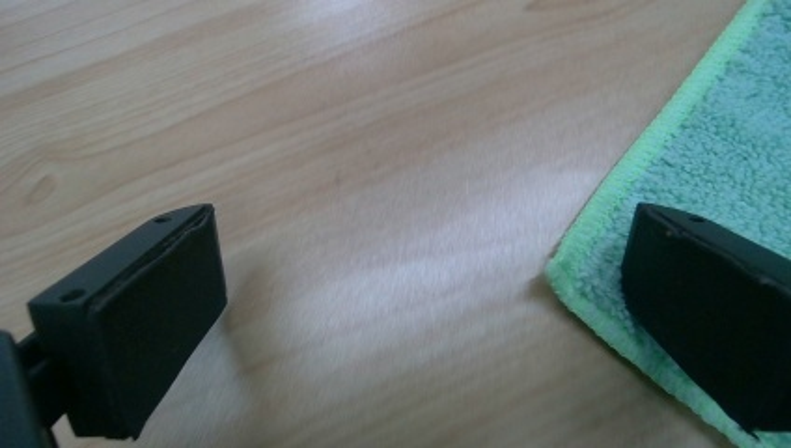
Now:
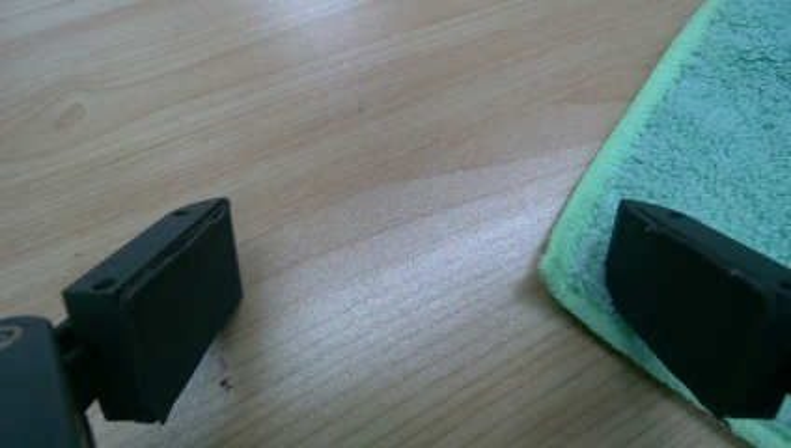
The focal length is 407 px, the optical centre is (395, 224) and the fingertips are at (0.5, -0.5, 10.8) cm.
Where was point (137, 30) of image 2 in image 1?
[111, 90]
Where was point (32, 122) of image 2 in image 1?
[3, 197]
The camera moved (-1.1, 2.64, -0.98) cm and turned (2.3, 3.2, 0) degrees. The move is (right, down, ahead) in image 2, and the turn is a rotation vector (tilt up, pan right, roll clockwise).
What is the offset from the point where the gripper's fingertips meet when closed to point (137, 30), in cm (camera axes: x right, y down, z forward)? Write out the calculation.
Match in image 1: (111, 90)
Lens distortion: small
Corrected for the turn = (111, 90) rotated by (-2.3, -3.2, 0) degrees = (80, 103)
Disparity in y = 103 − 30 = 73 px
Pixels from centre = 103 − 224 = -121 px
Depth = (focal length × move down − pixels from centre × move ahead) / disparity = (407 × 2.64 − (-121) × (-0.98)) / 73 = (1074.48 − 118.58) / 73 = 955.9 / 73 = 13.1 cm
Right of the camera ≈ -8.5 cm
Down from the camera ≈ -6.3 cm
From the fingertips = (right, down, depth) − fingertips = (-8.5, -6.3, 13.1) − (0.5, -0.5, 10.8) = (-9.0, -5.8, 2.3) cm
Would closing now pinch that exact spot? no
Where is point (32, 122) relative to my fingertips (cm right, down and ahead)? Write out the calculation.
Match in image 1: (3, 197)
Lens distortion: small
Corrected for the turn = (3, 197) rotated by (-2.3, -3.2, 0) degrees = (-43, 212)
Disparity in y = 212 − 122 = 90 px
Pixels from centre = 212 − 224 = -12 px
Depth = (focal length × move down − pixels from centre × move ahead) / disparity = (407 × 2.64 − (-12) × (-0.98)) / 90 = (1074.48 − 11.76) / 90 = 1062.72 / 90 = 11.8 cm
Right of the camera ≈ -10.7 cm
Down from the camera ≈ -3.0 cm
From the fingertips = (right, down, depth) − fingertips = (-10.7, -3.0, 11.8) − (0.5, -0.5, 10.8) = (-11.2, -2.5, 1.0) cm
Would closing now pinch that exact spot? no
